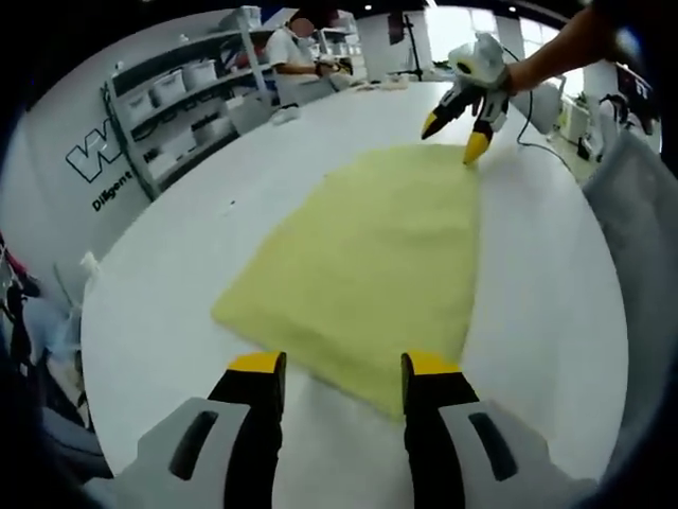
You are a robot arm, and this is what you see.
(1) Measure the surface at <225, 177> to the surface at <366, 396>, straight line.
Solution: 55.2 centimeters
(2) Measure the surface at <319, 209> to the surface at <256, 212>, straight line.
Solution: 10.6 centimeters
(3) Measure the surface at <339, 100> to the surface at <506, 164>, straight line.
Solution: 104.8 centimeters
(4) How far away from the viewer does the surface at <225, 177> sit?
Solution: 48.4 centimeters
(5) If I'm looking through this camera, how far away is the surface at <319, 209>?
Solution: 27.2 centimeters
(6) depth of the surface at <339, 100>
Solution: 101.8 centimeters
